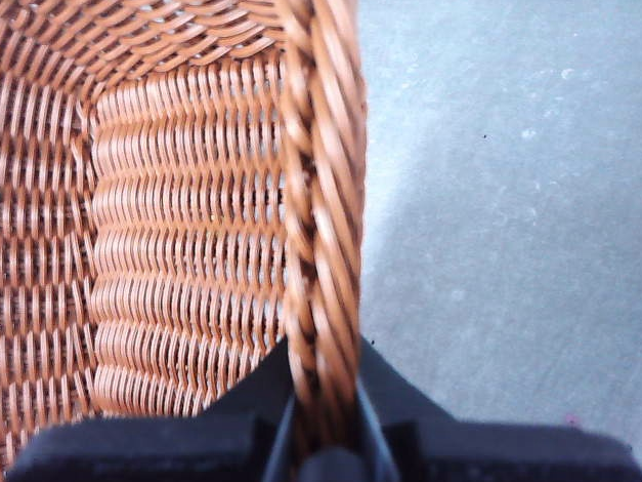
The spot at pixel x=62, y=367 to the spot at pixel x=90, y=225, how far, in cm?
The Euclidean distance from the spot at pixel x=62, y=367 to the spot at pixel x=90, y=225 measures 7.0 cm.

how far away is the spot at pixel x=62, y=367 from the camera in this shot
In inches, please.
The depth of the spot at pixel x=62, y=367 is 8.9 in.

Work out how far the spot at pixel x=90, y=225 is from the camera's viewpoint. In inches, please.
In this image, the depth of the spot at pixel x=90, y=225 is roughly 9.2 in.

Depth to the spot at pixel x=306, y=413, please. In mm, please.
From the lens, the spot at pixel x=306, y=413 is about 92 mm away.

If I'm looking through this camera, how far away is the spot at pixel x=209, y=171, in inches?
The depth of the spot at pixel x=209, y=171 is 7.6 in.

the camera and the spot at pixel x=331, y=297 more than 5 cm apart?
Yep

